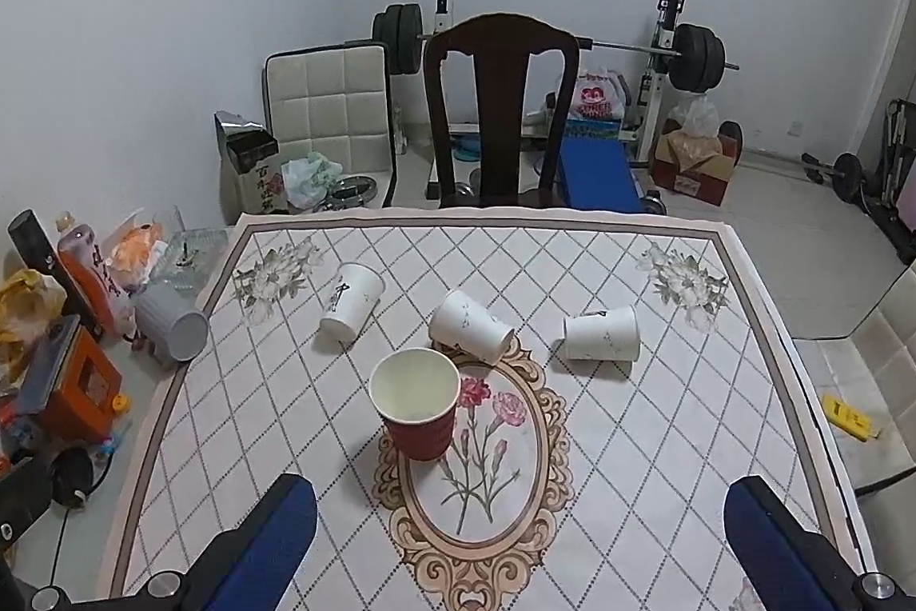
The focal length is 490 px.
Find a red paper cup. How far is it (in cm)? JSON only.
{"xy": [413, 388], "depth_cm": 48.4}
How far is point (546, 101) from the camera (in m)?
2.26
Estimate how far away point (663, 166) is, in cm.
223.2
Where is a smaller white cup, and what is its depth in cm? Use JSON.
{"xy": [356, 290], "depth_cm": 61.8}
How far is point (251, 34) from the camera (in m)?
1.10
